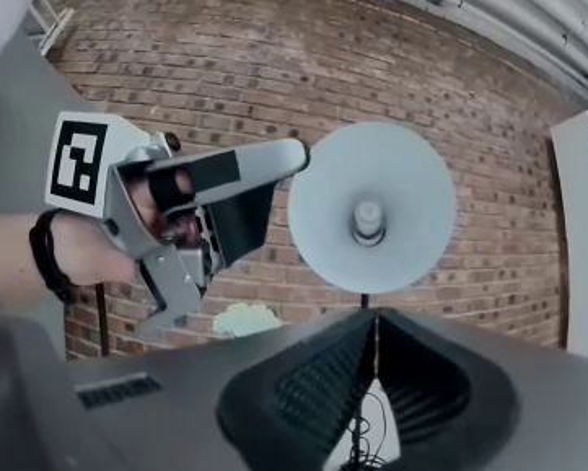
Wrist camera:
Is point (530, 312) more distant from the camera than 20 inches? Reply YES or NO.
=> YES
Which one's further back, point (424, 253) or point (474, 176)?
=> It would be point (474, 176).
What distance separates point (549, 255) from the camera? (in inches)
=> About 32.2 inches from the camera.
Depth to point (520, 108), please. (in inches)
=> Roughly 33.4 inches from the viewpoint.
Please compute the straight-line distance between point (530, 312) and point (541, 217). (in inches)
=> Best guess: 19.2 inches.
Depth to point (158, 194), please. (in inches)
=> 6.3 inches.
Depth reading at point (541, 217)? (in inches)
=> 32.4 inches from the camera.
